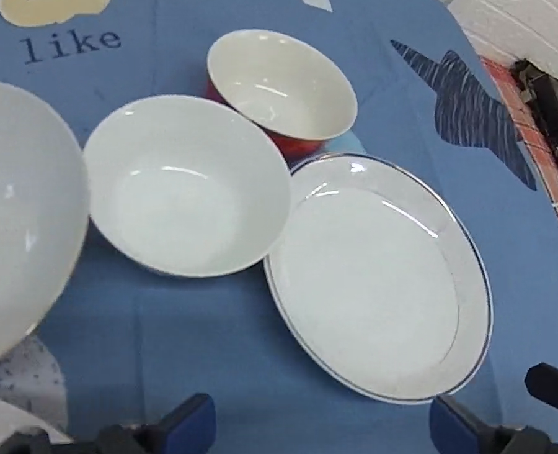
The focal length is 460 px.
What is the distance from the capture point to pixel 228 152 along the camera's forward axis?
271 millimetres

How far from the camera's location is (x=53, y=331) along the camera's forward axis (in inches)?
8.42

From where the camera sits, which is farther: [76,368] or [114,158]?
[114,158]

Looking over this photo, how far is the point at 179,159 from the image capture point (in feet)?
0.89

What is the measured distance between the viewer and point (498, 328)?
0.34 metres

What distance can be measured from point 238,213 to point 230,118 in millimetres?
56

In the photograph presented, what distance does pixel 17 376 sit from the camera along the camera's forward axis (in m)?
0.20

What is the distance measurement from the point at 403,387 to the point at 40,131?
0.24 metres

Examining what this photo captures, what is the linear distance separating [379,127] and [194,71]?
16.9 centimetres

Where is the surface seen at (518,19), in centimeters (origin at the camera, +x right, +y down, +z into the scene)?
(43.6, -41.4, 73.8)

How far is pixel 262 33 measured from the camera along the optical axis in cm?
31.8

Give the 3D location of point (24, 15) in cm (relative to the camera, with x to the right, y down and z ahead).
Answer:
(-21.6, -18.2, 31.7)

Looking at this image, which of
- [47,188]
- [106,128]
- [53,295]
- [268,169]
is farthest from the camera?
[268,169]

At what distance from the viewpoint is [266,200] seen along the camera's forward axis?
0.26 metres

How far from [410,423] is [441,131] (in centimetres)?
30.1

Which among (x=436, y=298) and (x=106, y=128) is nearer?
(x=106, y=128)

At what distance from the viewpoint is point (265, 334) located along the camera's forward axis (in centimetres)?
25.9

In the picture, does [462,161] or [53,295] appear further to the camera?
[462,161]

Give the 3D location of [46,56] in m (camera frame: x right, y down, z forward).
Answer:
(-0.177, -0.132, 0.303)

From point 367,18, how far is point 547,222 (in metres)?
0.32

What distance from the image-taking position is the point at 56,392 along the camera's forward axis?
0.653 feet

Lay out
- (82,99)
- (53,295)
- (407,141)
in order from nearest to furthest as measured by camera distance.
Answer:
1. (53,295)
2. (82,99)
3. (407,141)

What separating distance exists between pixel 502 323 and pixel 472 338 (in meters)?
0.07
